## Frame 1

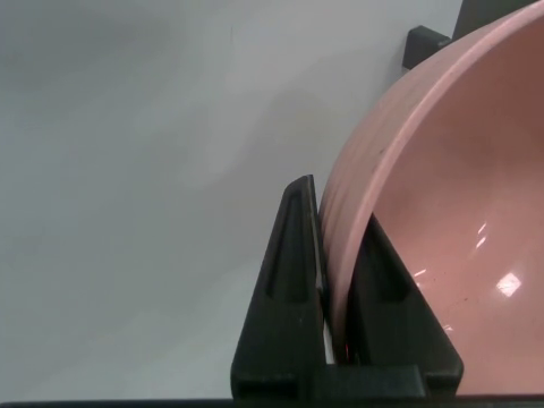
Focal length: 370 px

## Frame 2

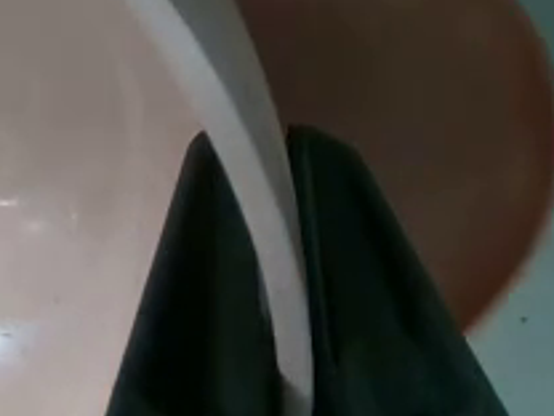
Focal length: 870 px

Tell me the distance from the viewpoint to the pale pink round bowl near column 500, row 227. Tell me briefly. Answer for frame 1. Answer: 16.1 centimetres.
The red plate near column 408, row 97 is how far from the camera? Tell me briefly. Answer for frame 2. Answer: Roughly 26.4 centimetres.
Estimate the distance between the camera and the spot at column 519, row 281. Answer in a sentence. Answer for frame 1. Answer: I'd say 15.8 centimetres.
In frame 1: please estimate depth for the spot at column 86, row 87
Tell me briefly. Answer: Approximately 12.6 centimetres.
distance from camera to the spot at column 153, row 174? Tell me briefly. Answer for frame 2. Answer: Around 13.0 centimetres.
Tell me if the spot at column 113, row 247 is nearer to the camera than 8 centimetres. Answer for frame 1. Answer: no
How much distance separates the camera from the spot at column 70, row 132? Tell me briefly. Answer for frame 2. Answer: Maybe 13.5 centimetres.
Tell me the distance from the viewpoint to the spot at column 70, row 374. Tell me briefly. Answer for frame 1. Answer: Maybe 20.9 centimetres.
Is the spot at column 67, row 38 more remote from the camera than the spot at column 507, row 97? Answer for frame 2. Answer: no
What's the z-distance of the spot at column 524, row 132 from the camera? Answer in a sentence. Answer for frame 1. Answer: The depth is 14.6 centimetres.
